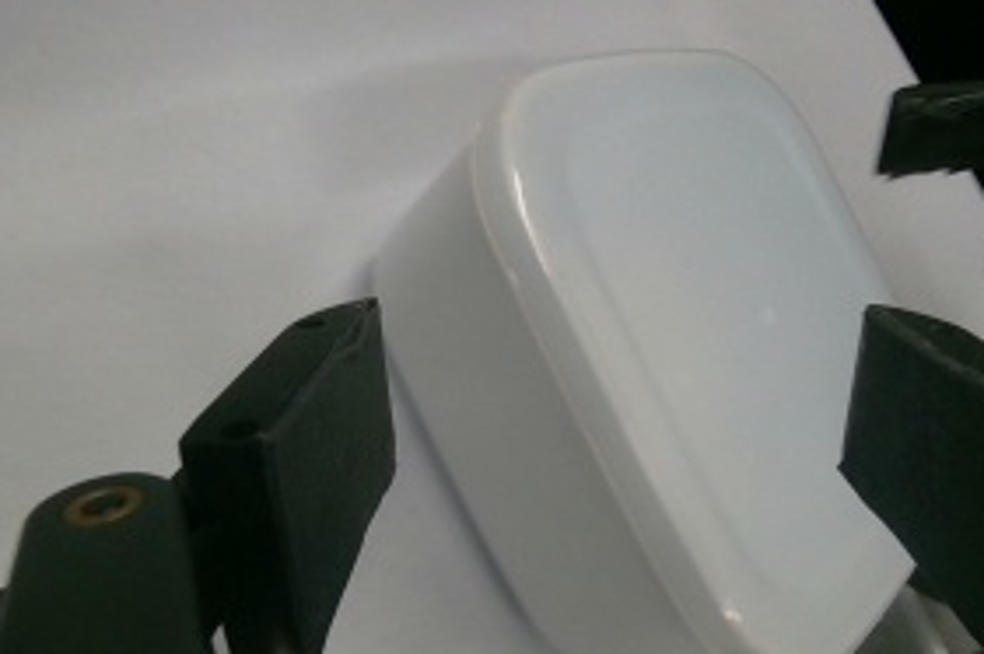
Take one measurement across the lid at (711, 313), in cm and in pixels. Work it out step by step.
Physical span ≈ 12.2 cm
Endpoints: (585, 61), (869, 627)
Span in the image = √((869 - 585)² + (627 - 61)²) = 633 px
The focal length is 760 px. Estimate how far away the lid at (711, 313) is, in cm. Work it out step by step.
Distance from the camera = focal length · physical span / span in the image = 760 · 12.2 / 633 = 14.6 cm
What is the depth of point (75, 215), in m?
0.14
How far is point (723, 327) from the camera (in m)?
0.15
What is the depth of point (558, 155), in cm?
13.3
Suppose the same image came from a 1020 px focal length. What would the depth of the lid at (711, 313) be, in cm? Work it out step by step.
Distance from the camera = focal length · physical span / span in the image = 1020 · 12.2 / 633 = 19.7 cm
